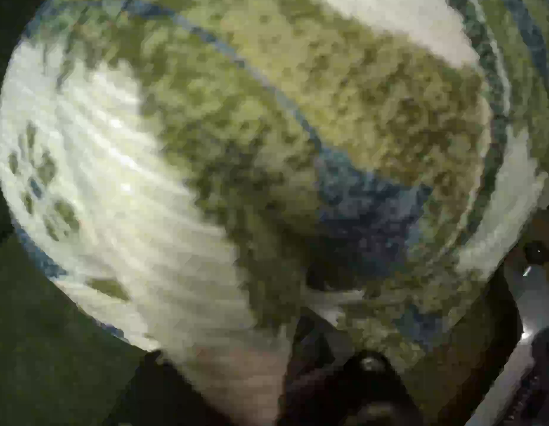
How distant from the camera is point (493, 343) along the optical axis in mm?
569

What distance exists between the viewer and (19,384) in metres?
0.182

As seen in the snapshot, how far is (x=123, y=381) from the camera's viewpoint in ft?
0.588

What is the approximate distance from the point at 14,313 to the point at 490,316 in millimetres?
871

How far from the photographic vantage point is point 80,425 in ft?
0.519

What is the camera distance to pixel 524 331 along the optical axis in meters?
0.490

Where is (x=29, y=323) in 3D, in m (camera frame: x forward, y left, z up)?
(0.228, 0.231, -0.102)

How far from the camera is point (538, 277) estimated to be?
0.552 metres

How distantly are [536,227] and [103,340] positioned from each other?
41.18 inches

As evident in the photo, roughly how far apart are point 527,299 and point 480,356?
0.521 ft

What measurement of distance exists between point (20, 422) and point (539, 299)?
841 mm

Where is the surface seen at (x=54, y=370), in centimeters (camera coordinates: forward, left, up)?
(18.8, 17.3, -12.2)

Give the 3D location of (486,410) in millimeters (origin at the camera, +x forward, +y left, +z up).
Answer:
(420, -379, -346)

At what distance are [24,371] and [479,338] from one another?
0.795m

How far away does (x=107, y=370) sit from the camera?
0.184 meters

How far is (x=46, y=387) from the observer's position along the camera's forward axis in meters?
0.179

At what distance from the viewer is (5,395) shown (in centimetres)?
17.4

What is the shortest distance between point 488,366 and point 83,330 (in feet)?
2.412
